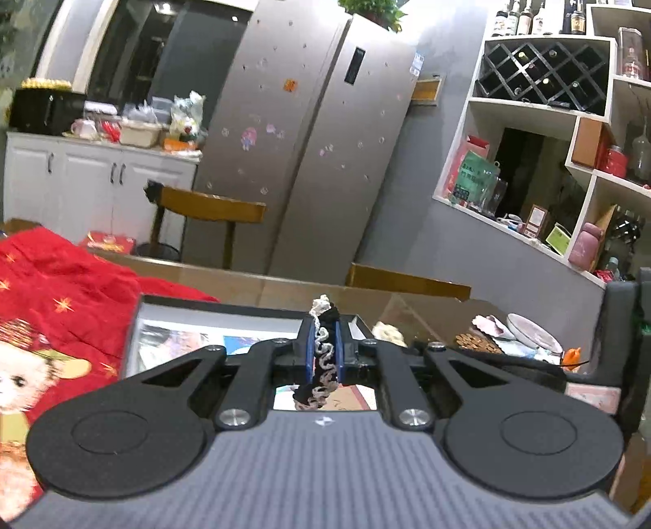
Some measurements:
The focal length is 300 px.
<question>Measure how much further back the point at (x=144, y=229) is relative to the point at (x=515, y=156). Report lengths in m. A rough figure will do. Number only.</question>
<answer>0.4</answer>
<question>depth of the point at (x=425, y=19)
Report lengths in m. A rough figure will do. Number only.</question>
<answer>1.5</answer>
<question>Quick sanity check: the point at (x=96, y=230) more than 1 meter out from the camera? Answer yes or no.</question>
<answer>yes</answer>
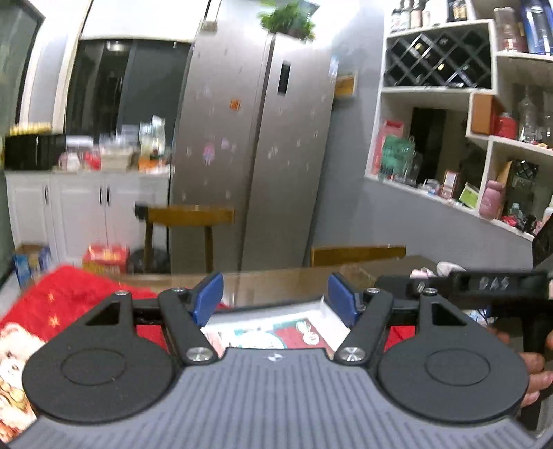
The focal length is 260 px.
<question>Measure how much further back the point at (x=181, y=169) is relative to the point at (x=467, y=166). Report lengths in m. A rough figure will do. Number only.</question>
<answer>0.3</answer>
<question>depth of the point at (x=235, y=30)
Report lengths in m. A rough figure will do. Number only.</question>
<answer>1.2</answer>
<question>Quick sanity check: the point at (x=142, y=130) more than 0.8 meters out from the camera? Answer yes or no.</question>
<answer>yes</answer>
